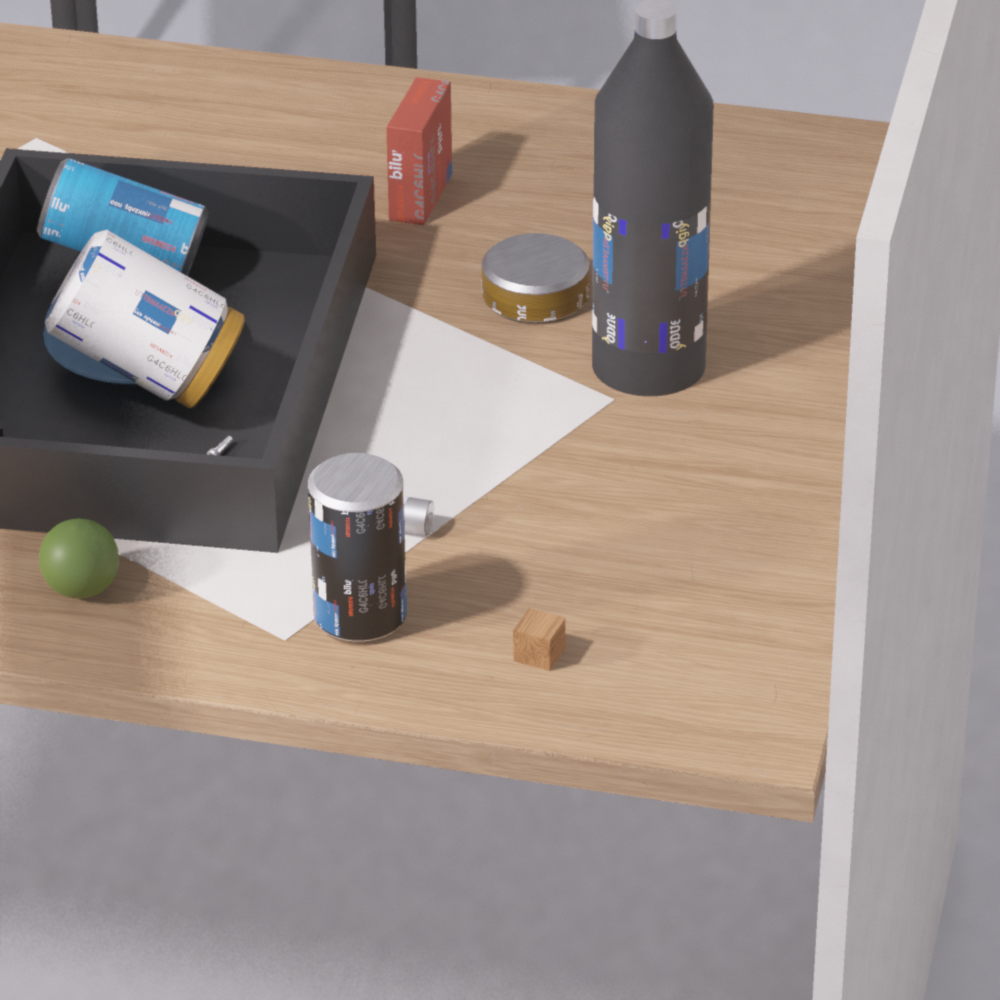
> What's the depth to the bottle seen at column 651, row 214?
Somewhere near 9.4 feet.
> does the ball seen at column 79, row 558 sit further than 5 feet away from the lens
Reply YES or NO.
YES
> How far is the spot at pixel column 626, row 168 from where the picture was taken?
Roughly 9.3 feet.
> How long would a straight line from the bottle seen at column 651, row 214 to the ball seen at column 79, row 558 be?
I get 1.6 feet.
